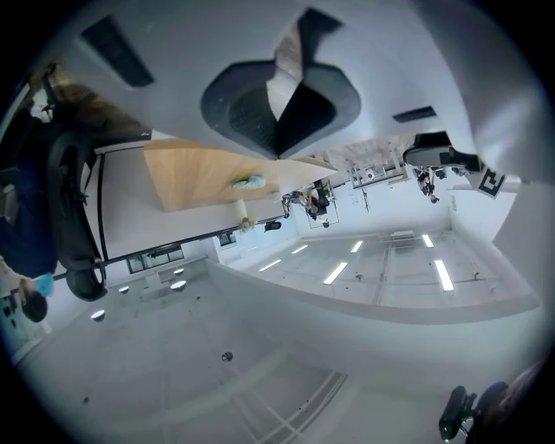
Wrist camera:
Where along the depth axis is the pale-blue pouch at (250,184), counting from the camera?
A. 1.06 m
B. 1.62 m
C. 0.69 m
C.
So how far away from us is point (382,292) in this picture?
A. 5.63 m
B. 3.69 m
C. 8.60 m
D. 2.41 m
D.
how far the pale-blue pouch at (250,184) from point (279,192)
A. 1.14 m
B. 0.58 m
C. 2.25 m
B.
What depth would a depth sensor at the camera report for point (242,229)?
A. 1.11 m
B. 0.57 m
A.
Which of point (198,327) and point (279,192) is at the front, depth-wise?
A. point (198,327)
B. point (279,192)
B.
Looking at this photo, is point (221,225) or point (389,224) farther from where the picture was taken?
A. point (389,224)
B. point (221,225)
A.
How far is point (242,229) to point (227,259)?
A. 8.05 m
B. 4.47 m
B.
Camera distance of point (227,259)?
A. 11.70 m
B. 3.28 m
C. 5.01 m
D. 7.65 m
C.
